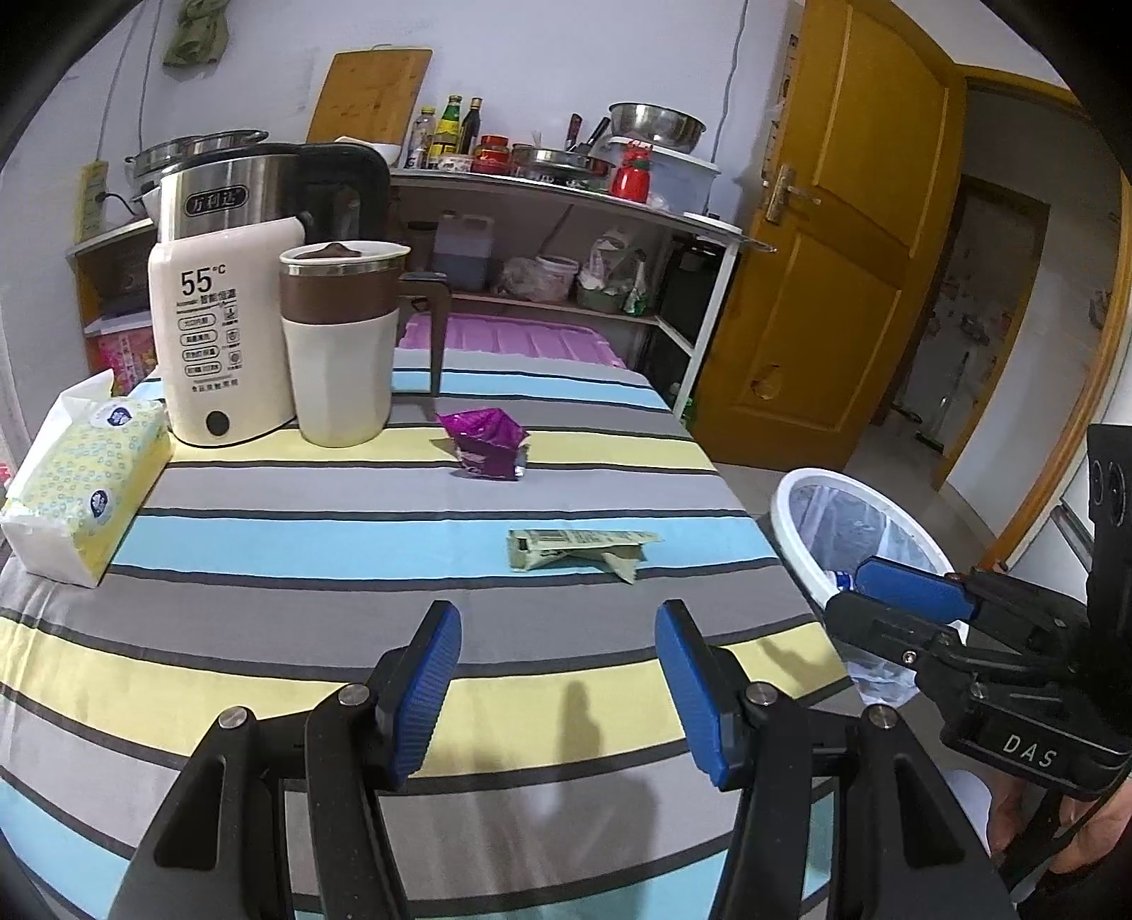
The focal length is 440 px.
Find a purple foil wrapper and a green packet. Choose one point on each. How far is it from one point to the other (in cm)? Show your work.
Purple foil wrapper: pixel (485, 436), depth ≈ 26.9 cm
Green packet: pixel (528, 548), depth ≈ 22.1 cm
Offset in the image plane ≈ 7.1 cm
Depth offset = 26.9 − 22.1 = 4.8 cm
Straight-line distance = √(offset in the image plane² + depth offset²) = √(7.1² + 4.8²) = 8.6 cm
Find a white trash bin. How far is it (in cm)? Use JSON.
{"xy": [831, 522], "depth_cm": 42.5}
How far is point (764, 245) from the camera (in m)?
0.807
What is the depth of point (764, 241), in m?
0.938
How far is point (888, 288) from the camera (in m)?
1.023
